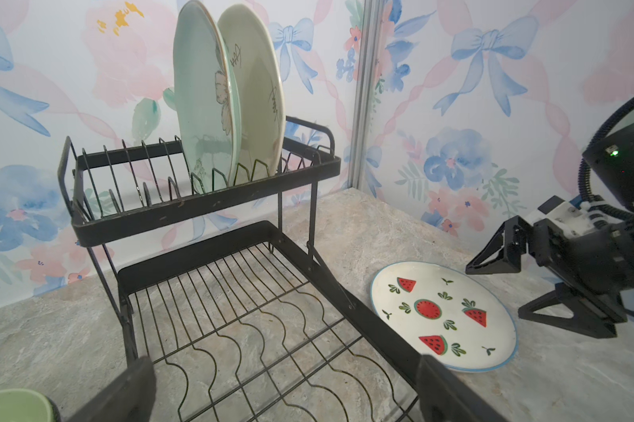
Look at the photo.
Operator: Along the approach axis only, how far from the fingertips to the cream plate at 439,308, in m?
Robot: 0.26 metres
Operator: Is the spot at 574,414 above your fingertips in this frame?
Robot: no
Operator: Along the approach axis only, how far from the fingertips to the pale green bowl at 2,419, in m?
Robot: 0.08 metres
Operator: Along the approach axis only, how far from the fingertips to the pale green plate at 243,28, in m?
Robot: 0.28 metres
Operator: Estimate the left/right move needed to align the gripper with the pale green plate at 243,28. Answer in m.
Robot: left by 0.04 metres
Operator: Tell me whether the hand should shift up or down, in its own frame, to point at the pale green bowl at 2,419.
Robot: down
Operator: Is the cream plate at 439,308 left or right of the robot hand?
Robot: right
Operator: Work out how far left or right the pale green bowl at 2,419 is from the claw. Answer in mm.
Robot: left by 247 millimetres
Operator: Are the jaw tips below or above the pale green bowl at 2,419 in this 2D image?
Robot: above
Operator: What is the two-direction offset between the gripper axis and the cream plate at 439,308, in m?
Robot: right by 0.25 metres; down by 0.23 metres
